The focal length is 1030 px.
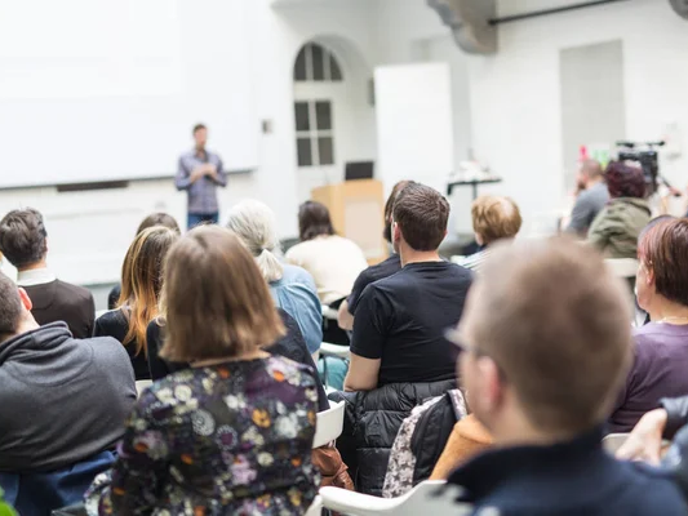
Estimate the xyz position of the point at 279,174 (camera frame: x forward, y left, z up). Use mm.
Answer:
(11599, 725, 936)

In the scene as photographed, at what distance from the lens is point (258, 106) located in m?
11.4

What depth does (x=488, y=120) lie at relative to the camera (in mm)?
11427

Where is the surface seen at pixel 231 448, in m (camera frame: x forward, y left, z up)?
(1.85, 0.20, -0.34)

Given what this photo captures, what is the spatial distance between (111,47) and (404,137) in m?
3.16

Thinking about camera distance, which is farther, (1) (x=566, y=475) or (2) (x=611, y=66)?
(2) (x=611, y=66)

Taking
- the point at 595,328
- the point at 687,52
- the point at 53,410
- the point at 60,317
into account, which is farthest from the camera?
the point at 687,52

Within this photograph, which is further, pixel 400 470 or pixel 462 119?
pixel 462 119

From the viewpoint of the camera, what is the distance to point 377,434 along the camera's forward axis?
295 centimetres

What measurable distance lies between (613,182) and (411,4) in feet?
21.3

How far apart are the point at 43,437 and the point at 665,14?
317 inches

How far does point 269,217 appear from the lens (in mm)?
4010

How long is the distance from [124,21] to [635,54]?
16.3ft

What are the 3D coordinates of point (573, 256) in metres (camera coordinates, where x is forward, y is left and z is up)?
(1.16, -0.26, 0.00)

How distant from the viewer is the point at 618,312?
3.78 ft

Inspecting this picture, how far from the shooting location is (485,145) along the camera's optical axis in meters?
11.5

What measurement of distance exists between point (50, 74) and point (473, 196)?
461cm

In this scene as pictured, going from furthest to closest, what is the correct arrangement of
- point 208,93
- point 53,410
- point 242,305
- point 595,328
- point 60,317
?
point 208,93
point 60,317
point 53,410
point 242,305
point 595,328

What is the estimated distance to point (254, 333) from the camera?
6.37 ft

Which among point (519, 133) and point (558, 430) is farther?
point (519, 133)

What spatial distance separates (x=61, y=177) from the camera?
33.2 feet

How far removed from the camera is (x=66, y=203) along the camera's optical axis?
33.5ft

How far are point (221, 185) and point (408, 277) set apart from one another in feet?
23.5
